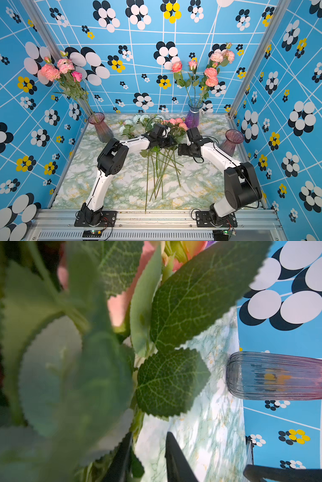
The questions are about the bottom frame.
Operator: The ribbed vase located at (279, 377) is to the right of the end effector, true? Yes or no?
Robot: Yes.
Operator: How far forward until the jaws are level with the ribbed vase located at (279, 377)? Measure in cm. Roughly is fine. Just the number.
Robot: 16
